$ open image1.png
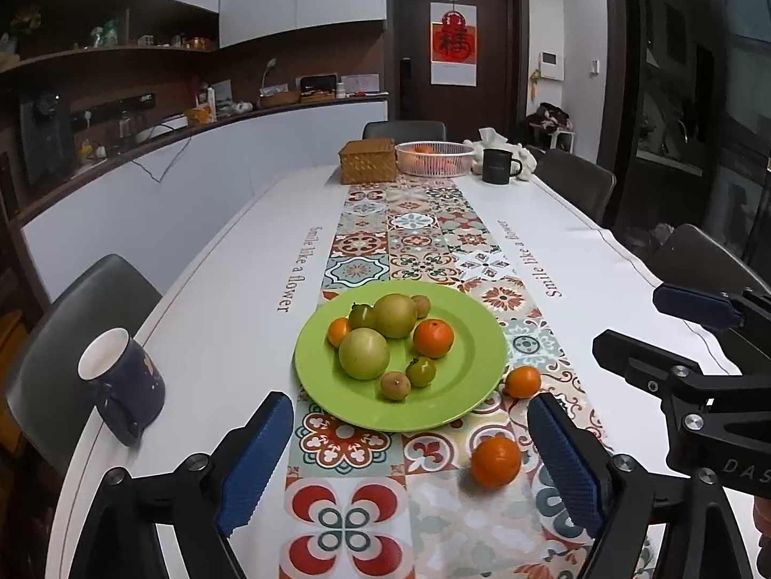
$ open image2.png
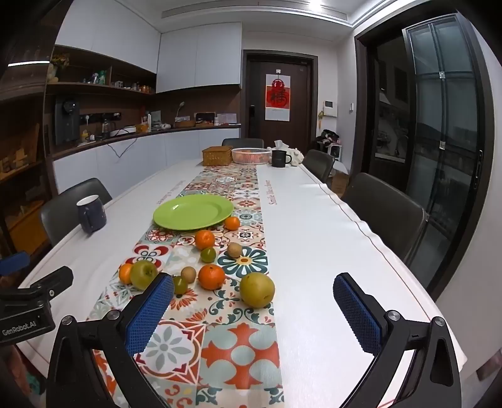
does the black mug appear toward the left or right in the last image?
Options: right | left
left
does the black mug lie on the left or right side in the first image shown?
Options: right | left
left
